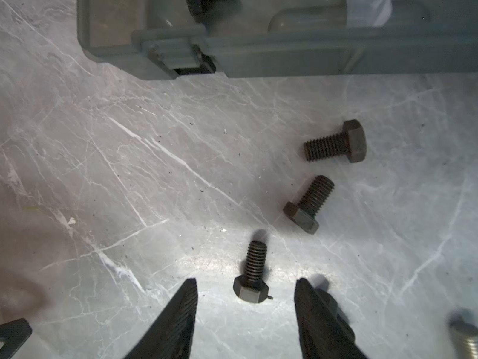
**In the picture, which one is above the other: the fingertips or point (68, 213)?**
In the picture, point (68, 213) is above the fingertips.

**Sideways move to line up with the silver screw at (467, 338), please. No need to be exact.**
Around 14 centimeters right.

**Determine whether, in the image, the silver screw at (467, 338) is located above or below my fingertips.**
In the image, the silver screw at (467, 338) is below the fingertips.

